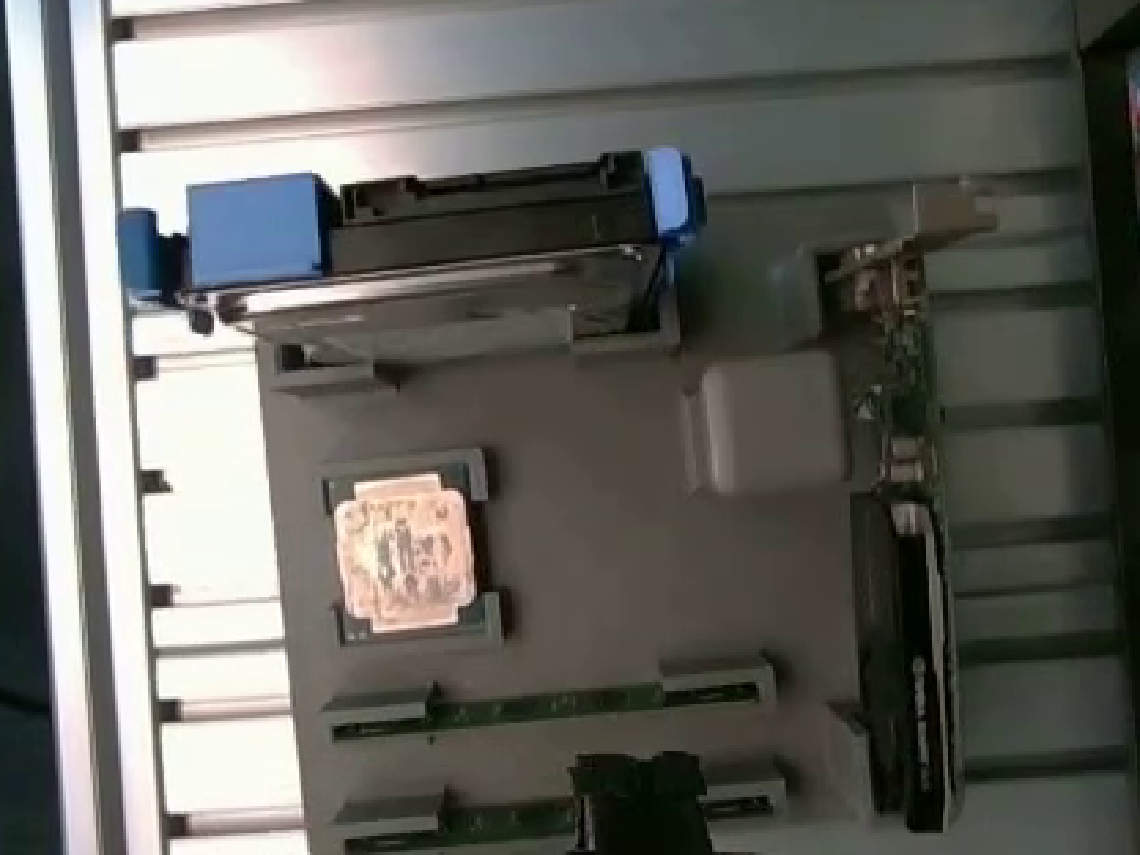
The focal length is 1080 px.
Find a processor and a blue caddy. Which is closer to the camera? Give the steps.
Processor: pixel (406, 552), depth ≈ 35.0 cm
Blue caddy: pixel (245, 217), depth ≈ 21.4 cm
Compare the depths: 21.4 < 35.0
Answer: blue caddy
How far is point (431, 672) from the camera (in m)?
0.361
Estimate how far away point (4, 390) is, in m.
1.203
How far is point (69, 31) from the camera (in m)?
0.381
